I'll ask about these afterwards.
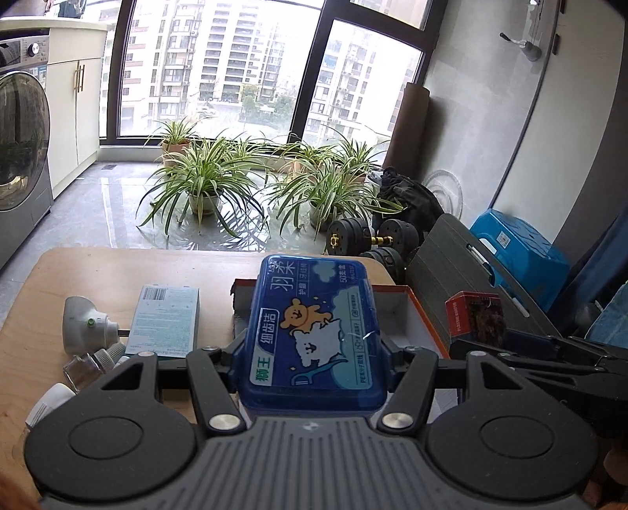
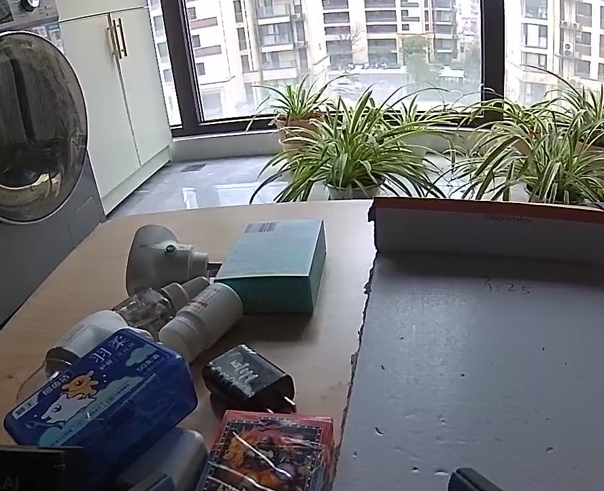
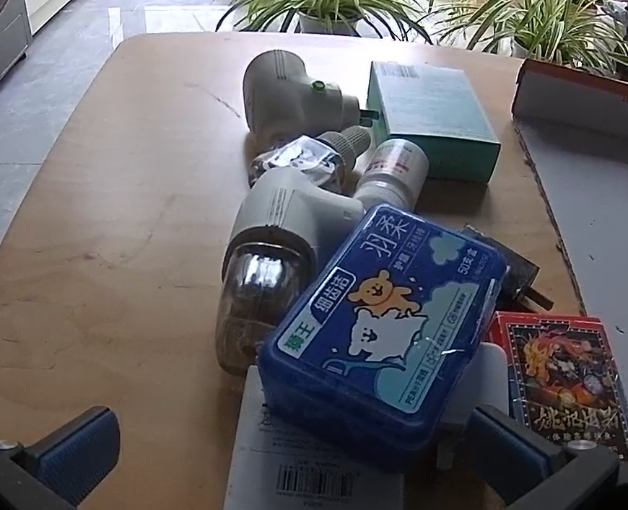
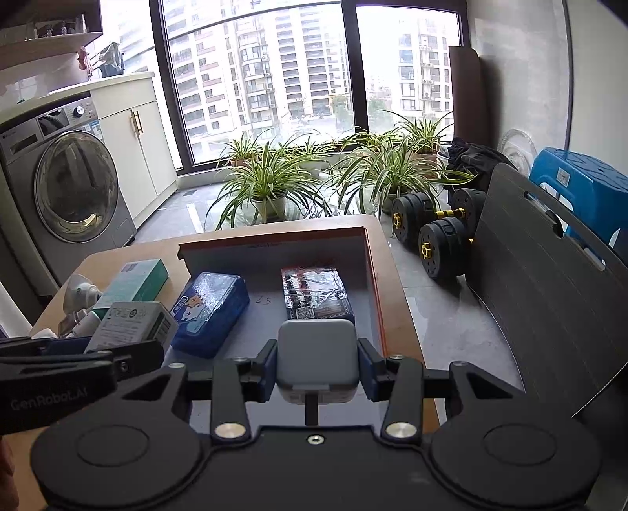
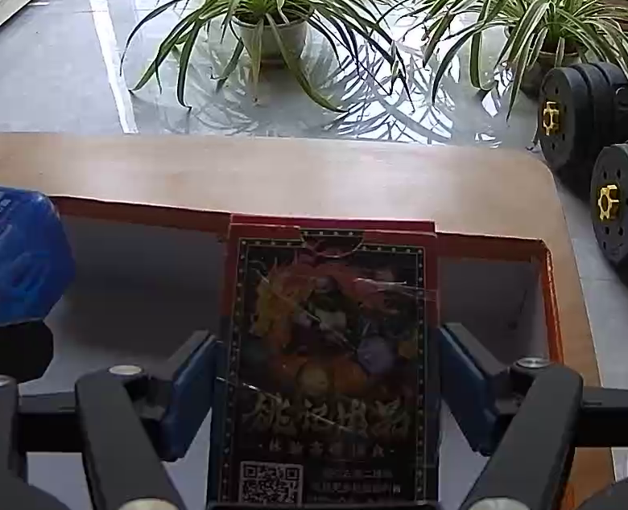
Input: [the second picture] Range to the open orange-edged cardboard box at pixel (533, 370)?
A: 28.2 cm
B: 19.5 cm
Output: A: 28.2 cm
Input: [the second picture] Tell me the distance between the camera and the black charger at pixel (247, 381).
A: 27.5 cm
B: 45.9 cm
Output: A: 27.5 cm
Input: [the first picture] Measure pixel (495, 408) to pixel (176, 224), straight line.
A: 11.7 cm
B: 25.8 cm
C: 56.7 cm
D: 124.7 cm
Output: D: 124.7 cm
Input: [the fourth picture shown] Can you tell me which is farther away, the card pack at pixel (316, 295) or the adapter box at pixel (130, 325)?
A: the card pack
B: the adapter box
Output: A: the card pack
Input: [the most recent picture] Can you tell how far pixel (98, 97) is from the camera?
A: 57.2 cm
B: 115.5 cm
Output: B: 115.5 cm
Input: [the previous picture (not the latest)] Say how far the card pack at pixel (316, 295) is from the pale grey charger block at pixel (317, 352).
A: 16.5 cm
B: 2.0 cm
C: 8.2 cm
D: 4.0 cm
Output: A: 16.5 cm
